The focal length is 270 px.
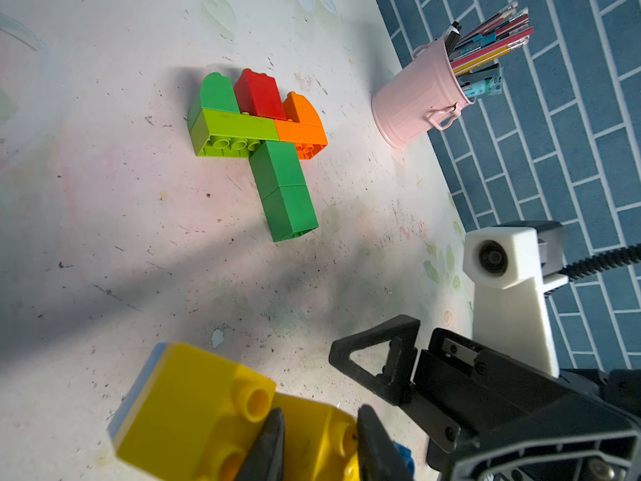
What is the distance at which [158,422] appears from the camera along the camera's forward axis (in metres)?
0.072

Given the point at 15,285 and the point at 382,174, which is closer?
the point at 15,285

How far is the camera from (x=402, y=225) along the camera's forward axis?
41.4cm

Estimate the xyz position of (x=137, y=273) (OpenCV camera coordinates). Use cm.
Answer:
(-12.2, 2.1, 17.8)

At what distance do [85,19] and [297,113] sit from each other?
16.1 cm

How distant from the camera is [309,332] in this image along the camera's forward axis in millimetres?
255

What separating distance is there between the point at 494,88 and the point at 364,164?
20.5 centimetres

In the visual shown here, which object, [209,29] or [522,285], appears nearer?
[522,285]

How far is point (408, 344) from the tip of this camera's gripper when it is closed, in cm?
11.9

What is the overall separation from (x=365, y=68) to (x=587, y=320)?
651 mm

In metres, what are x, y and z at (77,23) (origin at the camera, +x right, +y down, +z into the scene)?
(-0.167, -0.140, 0.195)

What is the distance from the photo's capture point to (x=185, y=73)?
0.238 meters

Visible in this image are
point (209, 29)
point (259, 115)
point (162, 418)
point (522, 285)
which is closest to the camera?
point (162, 418)

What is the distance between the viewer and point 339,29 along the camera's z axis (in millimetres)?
426

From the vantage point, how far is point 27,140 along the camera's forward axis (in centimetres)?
16.1

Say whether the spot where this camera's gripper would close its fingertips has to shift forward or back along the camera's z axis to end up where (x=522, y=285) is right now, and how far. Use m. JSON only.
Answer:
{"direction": "forward", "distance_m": 0.049}

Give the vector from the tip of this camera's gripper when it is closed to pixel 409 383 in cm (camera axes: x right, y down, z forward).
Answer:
(6.6, 4.3, 10.3)

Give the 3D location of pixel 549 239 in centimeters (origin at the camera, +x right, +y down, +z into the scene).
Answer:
(12.4, 0.0, 14.6)

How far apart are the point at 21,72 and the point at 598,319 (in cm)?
87.8

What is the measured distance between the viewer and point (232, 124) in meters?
0.218

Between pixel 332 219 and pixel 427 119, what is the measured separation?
21.7cm

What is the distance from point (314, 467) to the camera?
7.5 centimetres

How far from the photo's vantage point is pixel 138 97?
20.8 centimetres

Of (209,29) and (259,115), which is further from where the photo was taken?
(209,29)

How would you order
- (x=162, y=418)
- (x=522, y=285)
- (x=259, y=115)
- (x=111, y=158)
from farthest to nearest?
(x=259, y=115) > (x=111, y=158) > (x=522, y=285) > (x=162, y=418)

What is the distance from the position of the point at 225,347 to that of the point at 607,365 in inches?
31.30

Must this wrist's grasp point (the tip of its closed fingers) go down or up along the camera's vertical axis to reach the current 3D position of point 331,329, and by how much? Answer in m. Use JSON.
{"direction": "down", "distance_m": 0.030}
